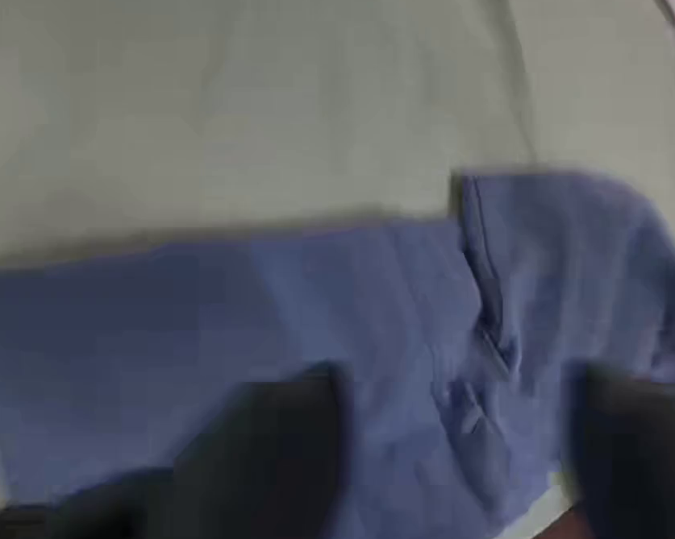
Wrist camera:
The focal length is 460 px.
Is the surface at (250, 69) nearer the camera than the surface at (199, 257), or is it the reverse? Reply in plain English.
Of the surface at (250, 69) and the surface at (199, 257), the camera is closer to the surface at (199, 257).

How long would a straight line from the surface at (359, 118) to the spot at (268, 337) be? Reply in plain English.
The Euclidean distance from the surface at (359, 118) to the spot at (268, 337) measures 13.9 cm.

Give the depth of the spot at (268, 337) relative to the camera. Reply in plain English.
The camera is separated from the spot at (268, 337) by 20.2 cm.

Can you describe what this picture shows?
A blurry close-up shows a rumpled bluish-purple cloth item lying on a pale greyish-beige surface, with dark gripper parts at the bottom.

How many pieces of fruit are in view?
None

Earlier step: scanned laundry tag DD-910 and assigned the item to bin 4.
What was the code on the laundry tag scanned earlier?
The laundry tag's code was DD-910.

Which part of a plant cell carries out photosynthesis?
The chloroplast

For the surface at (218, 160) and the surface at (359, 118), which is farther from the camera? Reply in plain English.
Seen from the camera, of the surface at (218, 160) and the surface at (359, 118) the further one is the surface at (359, 118).

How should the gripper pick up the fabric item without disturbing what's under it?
Pinch a raised fold gently and lift slowly so that only the top cloth comes up.

